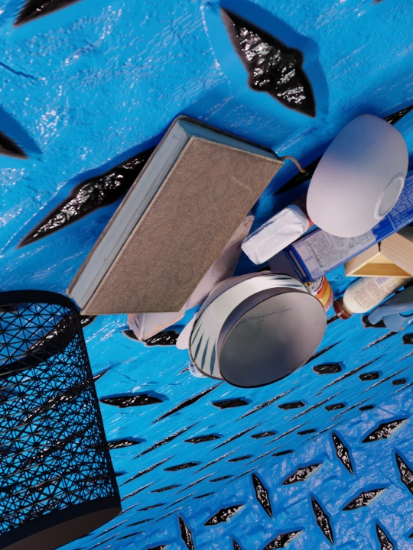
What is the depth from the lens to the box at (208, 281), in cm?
86.3
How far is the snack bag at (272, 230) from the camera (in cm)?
81.1
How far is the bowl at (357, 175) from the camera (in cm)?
75.3
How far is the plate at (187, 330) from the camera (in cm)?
101.7
